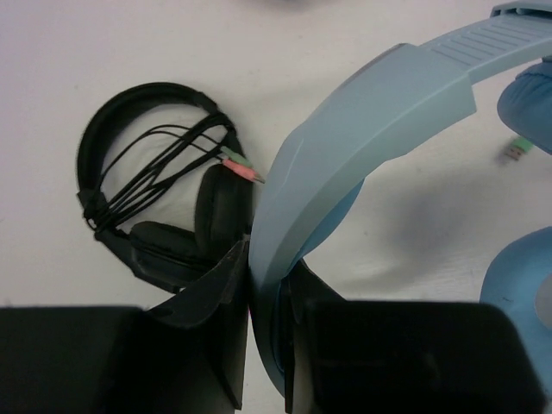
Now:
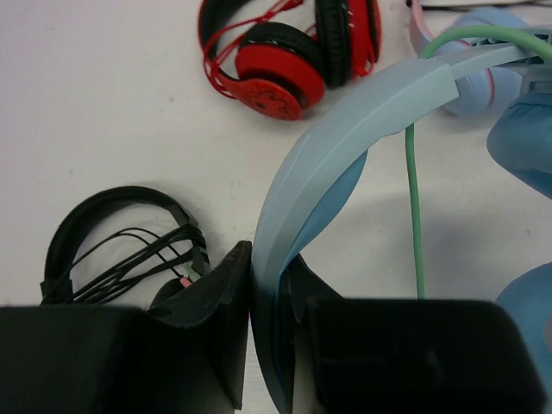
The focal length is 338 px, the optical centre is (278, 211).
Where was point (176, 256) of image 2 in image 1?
[213, 144]
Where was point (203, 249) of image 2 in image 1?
[236, 135]
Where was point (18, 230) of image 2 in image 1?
[35, 155]
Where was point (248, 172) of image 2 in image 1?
[267, 57]
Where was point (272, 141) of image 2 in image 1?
[287, 20]
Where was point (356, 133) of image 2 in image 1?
moved
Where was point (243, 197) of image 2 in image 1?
[265, 82]
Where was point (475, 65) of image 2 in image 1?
moved
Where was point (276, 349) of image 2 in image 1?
on the gripper
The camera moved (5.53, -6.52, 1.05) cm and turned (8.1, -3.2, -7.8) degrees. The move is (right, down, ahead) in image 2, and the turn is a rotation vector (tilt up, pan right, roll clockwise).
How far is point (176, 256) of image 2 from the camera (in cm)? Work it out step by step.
Match in image 1: (213, 144)
Lens distortion: small
Without the rotation = (213, 144) rotated by (-8.1, 3.2, 7.8) degrees = (240, 186)
Disparity in y = 186 − 256 = -70 px
Pixels from centre = 186 − 211 = -25 px
Depth = (focal length × move down − pixels from centre × move ahead) ÷ disparity = (338 × (-6.52) − (-25) × 1.05) ÷ (-70) = (-2203.76 − (-26.25)) ÷ (-70) = -2177.51 ÷ (-70) = 31.1 cm
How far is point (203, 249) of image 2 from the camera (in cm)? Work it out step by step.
Match in image 1: (236, 135)
Lens distortion: small
Without the rotation = (236, 135) rotated by (-8.1, 3.2, 7.8) degrees = (263, 181)
Disparity in y = 181 − 249 = -68 px
Pixels from centre = 181 − 211 = -30 px
Depth = (focal length × move down − pixels from centre × move ahead) ÷ disparity = (338 × (-6.52) − (-30) × 1.05) ÷ (-68) = (-2203.76 − (-31.5)) ÷ (-68) = -2172.26 ÷ (-68) = 31.9 cm
